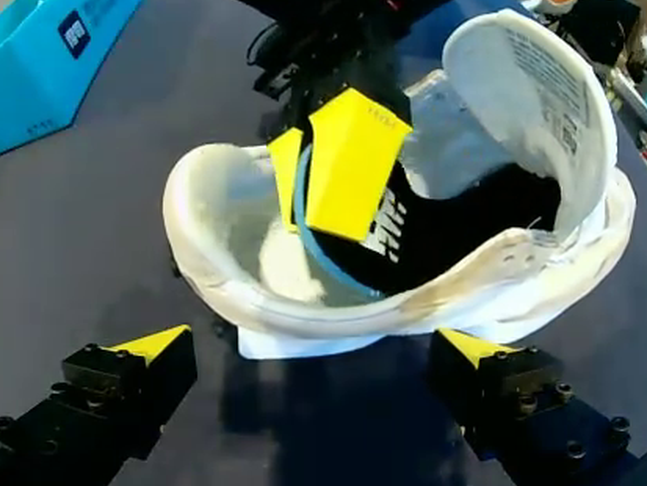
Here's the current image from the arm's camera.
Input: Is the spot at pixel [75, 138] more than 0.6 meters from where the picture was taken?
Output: No
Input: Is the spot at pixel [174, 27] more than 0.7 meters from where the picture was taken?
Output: No
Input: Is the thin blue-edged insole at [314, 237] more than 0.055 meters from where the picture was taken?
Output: Yes
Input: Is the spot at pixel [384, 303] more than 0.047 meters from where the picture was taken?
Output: Yes
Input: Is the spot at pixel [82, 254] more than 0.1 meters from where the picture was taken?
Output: Yes
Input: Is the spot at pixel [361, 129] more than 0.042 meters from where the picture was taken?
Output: Yes
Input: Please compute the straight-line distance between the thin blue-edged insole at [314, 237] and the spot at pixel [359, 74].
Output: About 0.051 meters
